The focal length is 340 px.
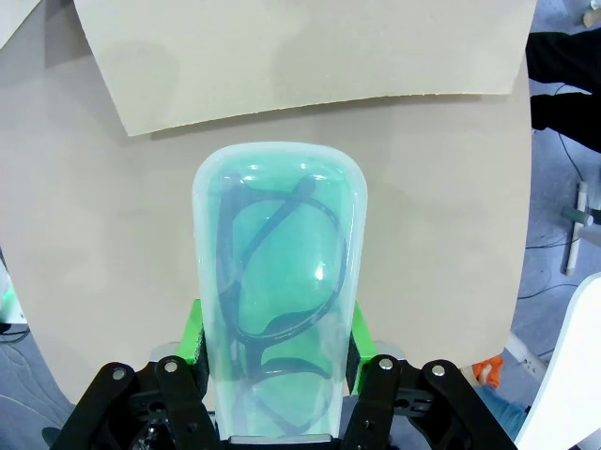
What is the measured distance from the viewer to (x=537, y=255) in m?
1.383

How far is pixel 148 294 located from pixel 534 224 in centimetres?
161.0

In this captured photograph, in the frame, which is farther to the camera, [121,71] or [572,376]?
[572,376]

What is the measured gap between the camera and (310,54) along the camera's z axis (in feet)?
0.709

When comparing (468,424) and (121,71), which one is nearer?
(468,424)

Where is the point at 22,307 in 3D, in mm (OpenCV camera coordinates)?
(-336, 91, 303)

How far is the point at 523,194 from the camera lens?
31.9 centimetres

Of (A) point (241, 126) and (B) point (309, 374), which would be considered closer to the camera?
(B) point (309, 374)

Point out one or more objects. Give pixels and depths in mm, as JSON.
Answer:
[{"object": "mint-green case", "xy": [278, 216], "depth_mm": 111}]

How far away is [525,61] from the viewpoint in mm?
271

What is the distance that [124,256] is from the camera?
29.8 cm

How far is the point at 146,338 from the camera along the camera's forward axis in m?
0.328

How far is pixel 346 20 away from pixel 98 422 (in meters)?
0.246

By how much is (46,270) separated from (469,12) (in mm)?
462

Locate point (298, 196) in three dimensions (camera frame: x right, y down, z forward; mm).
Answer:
(-1, -12, 110)

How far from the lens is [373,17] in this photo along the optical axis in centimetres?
19.6

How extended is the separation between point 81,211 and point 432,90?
0.339 meters

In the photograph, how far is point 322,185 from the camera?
11.0cm
